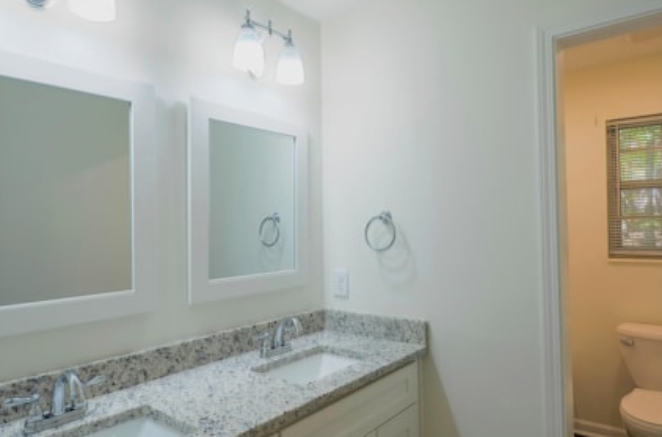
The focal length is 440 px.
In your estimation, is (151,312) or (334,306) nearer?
(151,312)

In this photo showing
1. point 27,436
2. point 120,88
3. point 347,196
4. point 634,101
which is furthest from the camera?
point 634,101

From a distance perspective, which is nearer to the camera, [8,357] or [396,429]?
[8,357]

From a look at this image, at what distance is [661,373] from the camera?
2.33 metres

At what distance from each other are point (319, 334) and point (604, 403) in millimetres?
1995

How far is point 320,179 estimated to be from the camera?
7.04 feet

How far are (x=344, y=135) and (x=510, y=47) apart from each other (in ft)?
2.66

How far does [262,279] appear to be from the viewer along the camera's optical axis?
6.10 ft

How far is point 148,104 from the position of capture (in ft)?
4.89

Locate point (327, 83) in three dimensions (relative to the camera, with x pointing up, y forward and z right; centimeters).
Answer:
(66, 213, -1)

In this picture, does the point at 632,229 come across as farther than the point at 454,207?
Yes

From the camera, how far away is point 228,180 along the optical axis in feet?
5.77

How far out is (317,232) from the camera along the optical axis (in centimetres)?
213

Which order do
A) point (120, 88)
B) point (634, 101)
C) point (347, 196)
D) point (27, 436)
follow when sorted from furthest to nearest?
point (634, 101), point (347, 196), point (120, 88), point (27, 436)

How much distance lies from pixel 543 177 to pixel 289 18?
132 centimetres

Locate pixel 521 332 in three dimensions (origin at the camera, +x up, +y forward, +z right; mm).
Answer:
(-416, 1576, 699)

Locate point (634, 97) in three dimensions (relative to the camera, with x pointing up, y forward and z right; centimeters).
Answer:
(74, 256, 186)

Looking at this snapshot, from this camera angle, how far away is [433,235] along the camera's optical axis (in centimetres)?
179

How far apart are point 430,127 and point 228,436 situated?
1322mm

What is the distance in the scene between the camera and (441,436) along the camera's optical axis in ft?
5.82

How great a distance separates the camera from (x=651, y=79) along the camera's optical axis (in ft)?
8.21

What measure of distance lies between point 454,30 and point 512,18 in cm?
23

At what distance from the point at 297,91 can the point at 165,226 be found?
88 centimetres
